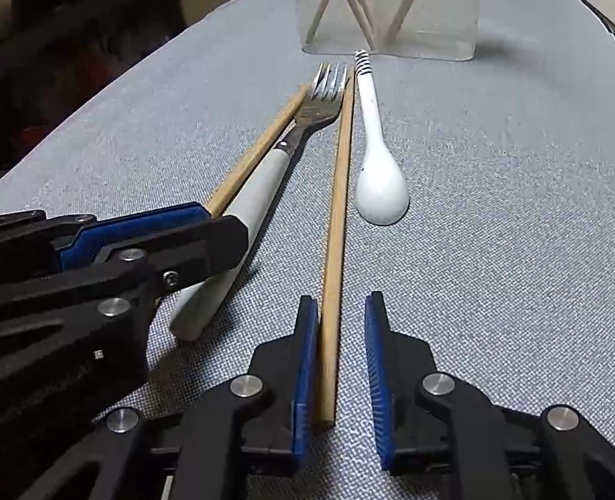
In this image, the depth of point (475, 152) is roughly 18.5 centimeters.
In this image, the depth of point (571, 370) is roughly 10.5 centimeters.
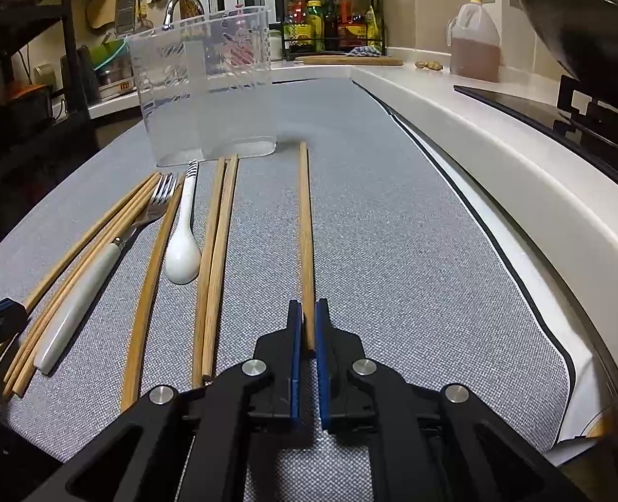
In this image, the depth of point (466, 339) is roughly 11.6 centimeters.
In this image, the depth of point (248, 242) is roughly 18.1 centimeters.
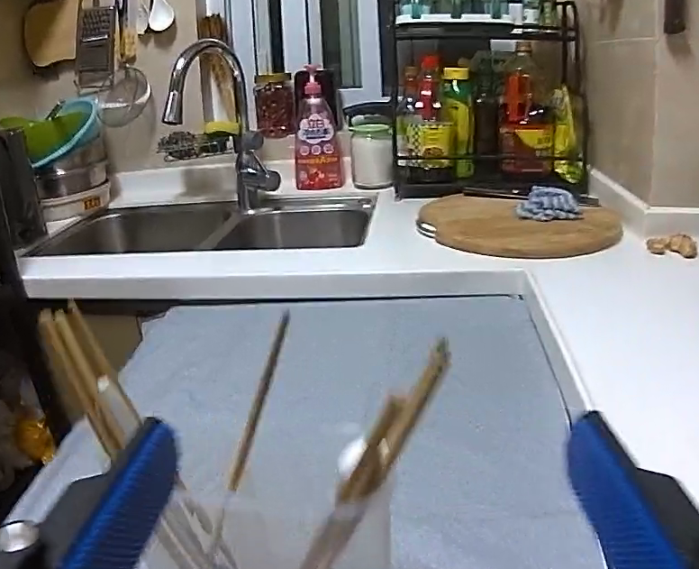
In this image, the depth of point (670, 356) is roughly 48.8 centimeters.
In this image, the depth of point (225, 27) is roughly 127.8 centimeters.
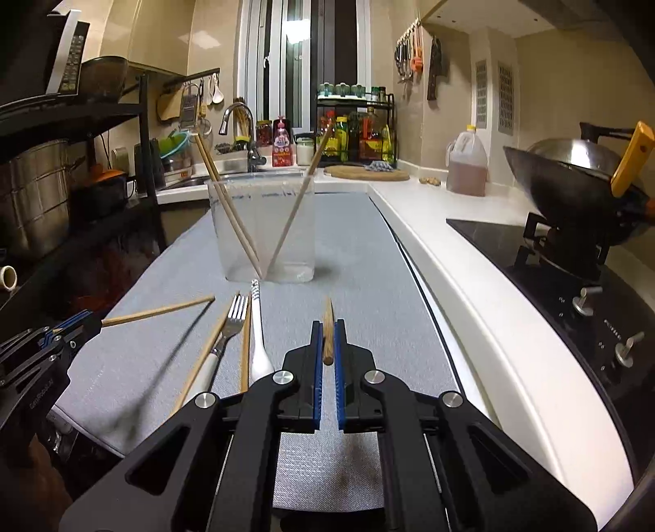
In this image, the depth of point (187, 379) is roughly 20.8 centimeters.
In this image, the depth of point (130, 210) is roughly 67.0 centimeters.
